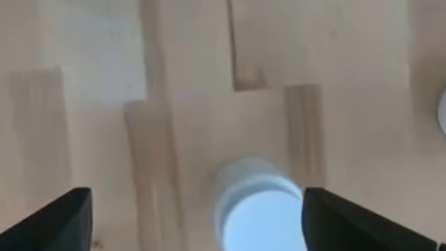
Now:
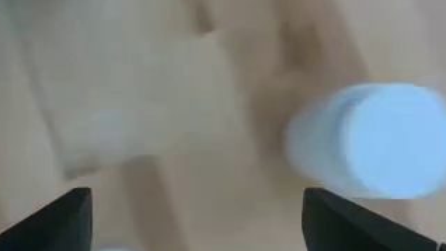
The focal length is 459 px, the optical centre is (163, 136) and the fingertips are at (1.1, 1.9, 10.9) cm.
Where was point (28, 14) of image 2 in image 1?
out of view
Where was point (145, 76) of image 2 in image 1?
[328, 13]
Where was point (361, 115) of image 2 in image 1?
out of view
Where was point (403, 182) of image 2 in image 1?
out of view
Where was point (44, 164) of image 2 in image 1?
[219, 70]
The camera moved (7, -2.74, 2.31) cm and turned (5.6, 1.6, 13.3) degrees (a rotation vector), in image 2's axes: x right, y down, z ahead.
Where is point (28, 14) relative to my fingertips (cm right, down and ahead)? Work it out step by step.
Same point in image 1: out of view, so can't triangulate
Depth ≈ 21.0 cm
Right of the camera = (x - centre x) * depth / focal length = (28 - 163) * 21.0 / 459 = -6.2 cm
Down from the camera = (y - centre y) * depth / focal length = (14 - 136) * 21.0 / 459 = -5.6 cm
Offset = (right, down, depth) - fingertips = (-6.2, -5.6, 21.0) - (1.1, 1.9, 10.9) = (-7.3, -7.5, 10.1) cm
Is that point where the fingertips would close? no
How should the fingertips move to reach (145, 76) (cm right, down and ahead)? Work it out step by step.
Same point in image 1: (328, 13)
Lens distortion: small
Corrected for the turn = (328, 13) rotated by (-5.6, -1.6, -13.3) degrees = (284, 29)
Disparity in x = 284 - 145 = 139 px
Pixels from centre = 284 - 163 = 121 px
Depth = (focal length * move right - pixels from centre * move ahead) / disparity = (459 * 7 - 121 * 2.31) / 139 = (3213 - 279.51) / 139 = 2933.49 / 139 = 21.1 cm
Right of the camera = (x - centre x) * depth / focal length = (145 - 163) * 21.1 / 459 = -0.8 cm
Down from the camera = (y - centre y) * depth / focal length = (76 - 136) * 21.1 / 459 = -2.8 cm
Offset = (right, down, depth) - fingertips = (-0.8, -2.8, 21.1) - (1.1, 1.9, 10.9) = (-1.9, -4.7, 10.2) cm
Is that point where the fingertips would close? no
